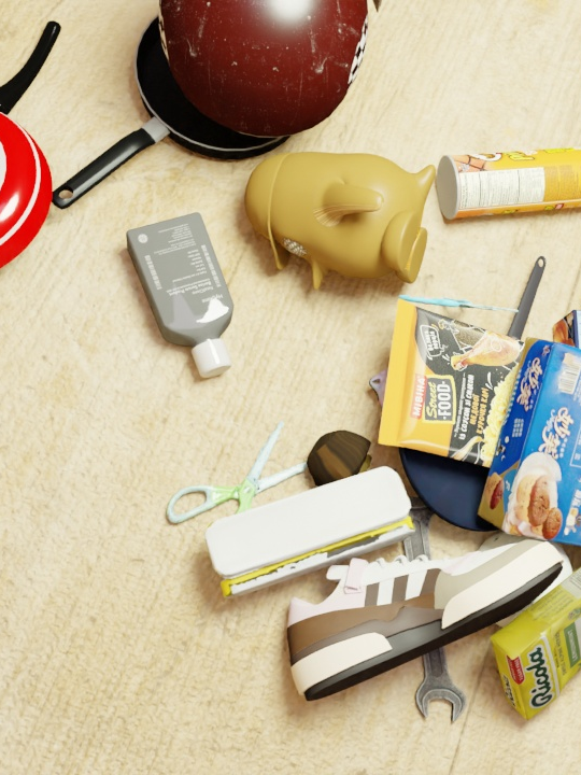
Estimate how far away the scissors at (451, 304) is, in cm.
111.1
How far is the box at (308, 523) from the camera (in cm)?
102.4
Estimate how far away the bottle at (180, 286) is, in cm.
107.2
